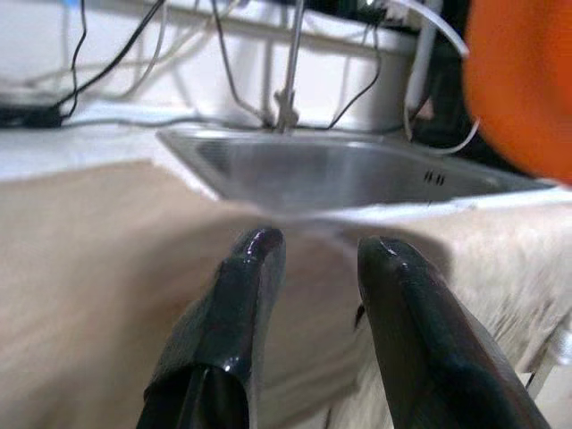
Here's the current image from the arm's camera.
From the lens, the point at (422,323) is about 2.5 inches away.
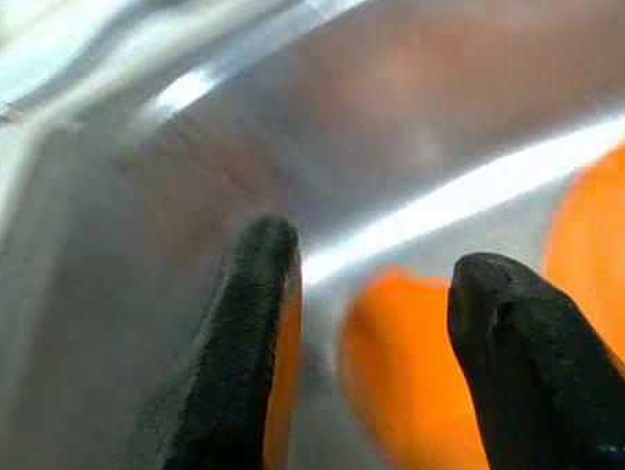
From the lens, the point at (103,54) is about 14.8 inches away.
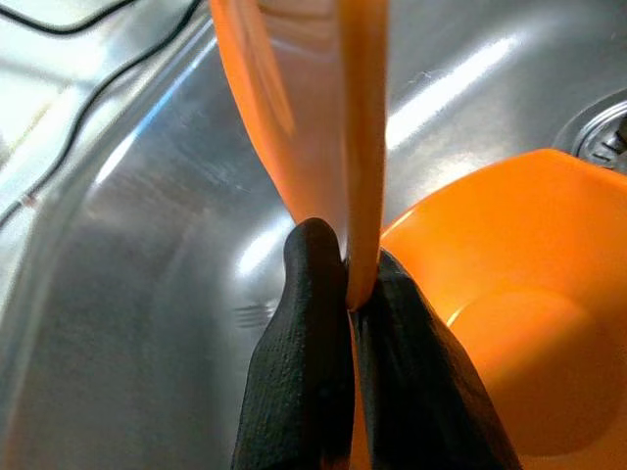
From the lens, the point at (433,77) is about 14.1 inches away.
